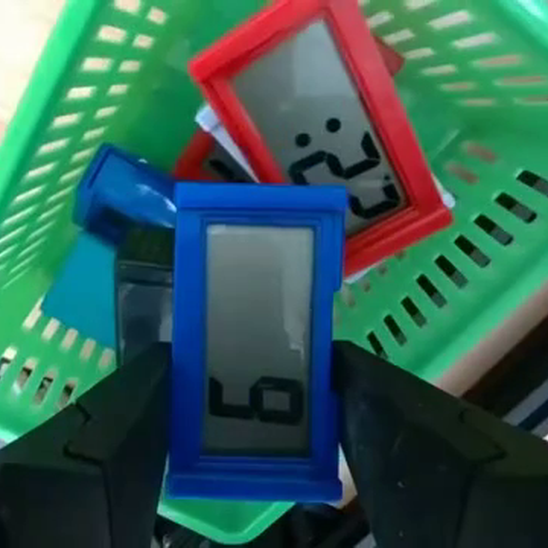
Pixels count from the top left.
the blue block at (79, 299) vs the red-framed timer at (293, 75) closest = The red-framed timer
width of the blue-framed timer at (258, 230) in scene = 3.2 cm
the blue-framed timer at (258, 230) estimated length = 6.2 cm
